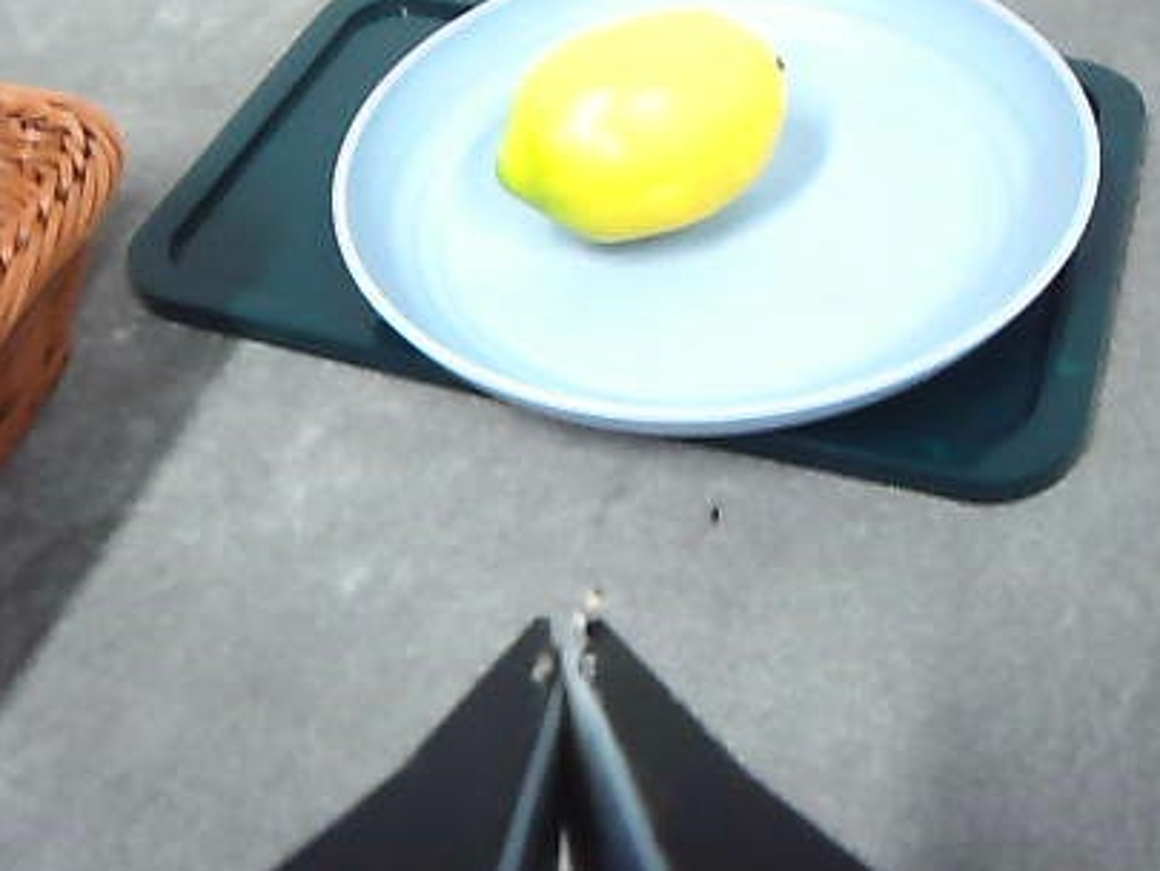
In the real world, how wide is the lemon at pixel (648, 118)? Reply in plain English. Answer: The width of the lemon at pixel (648, 118) is 2.1 in.
What distance is there between the light blue plate at pixel (917, 207) and the lemon at pixel (648, 118)? Reply in plain English. Answer: As the crow flies, the light blue plate at pixel (917, 207) to the lemon at pixel (648, 118) is 3.2 in.
